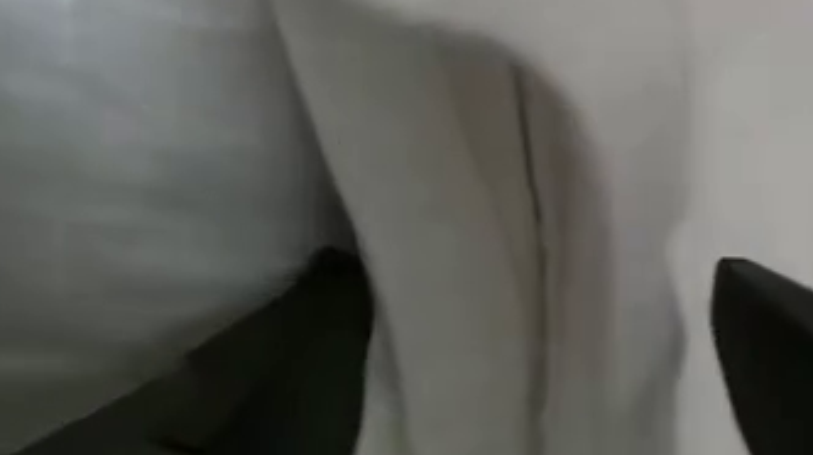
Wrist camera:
What's the along-axis gap between the gripper tips and the white cloth at (806, 28)? (in cm)
6.1
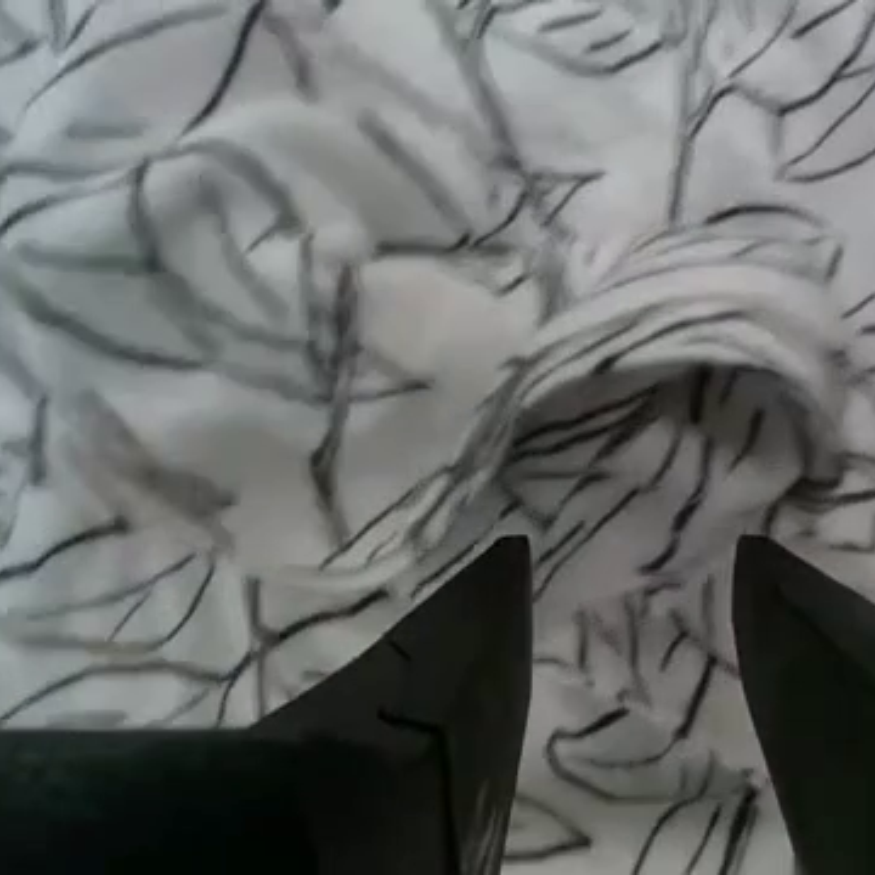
What's the along-axis gap between the gripper tips and the small whitish cloth at (630, 278)? (in cm)
5.2
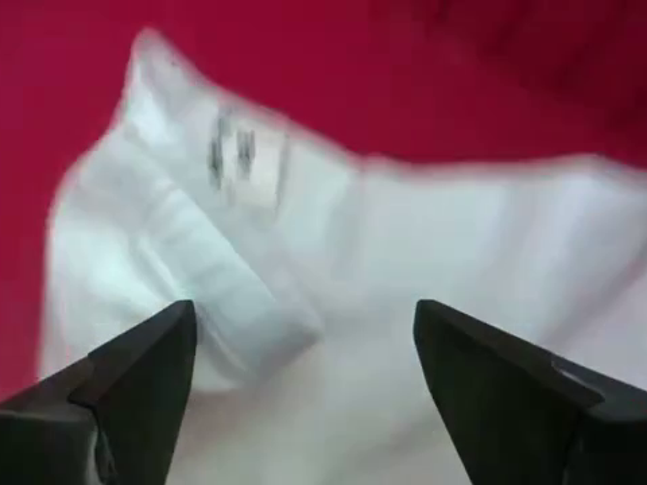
What's the along-axis gap between the gripper tips and the cloth at (537, 243)? (in cm)
5.9
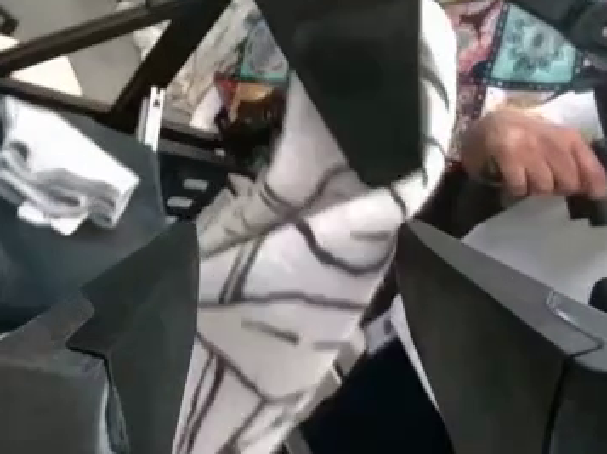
What's the along-axis gap between the gripper tips and the cloth at (58, 175)? (in cm)
33.3
